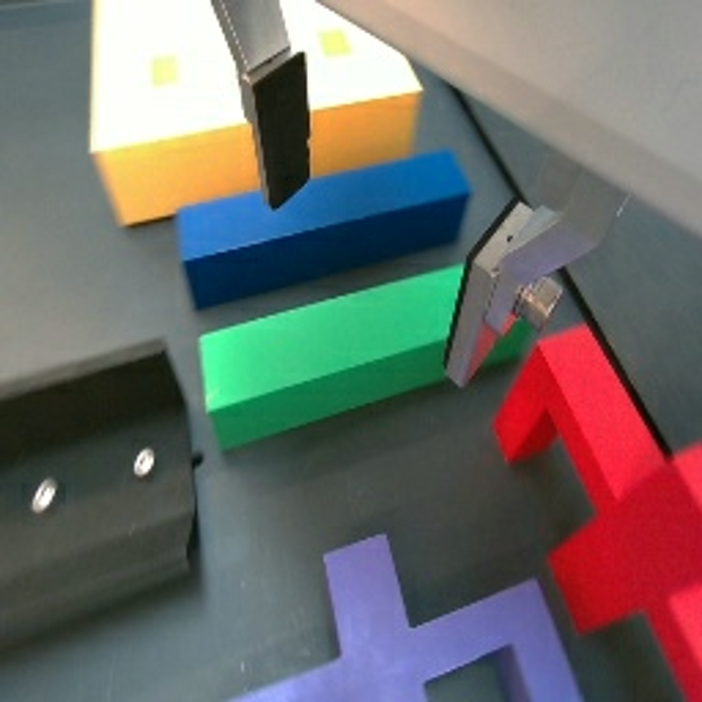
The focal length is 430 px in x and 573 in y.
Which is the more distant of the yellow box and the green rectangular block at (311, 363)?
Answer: yellow box
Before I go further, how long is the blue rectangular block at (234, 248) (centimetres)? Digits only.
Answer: 19.3
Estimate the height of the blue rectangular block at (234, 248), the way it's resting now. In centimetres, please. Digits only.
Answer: 3.7
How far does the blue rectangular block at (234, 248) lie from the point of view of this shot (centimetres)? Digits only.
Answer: 26.5
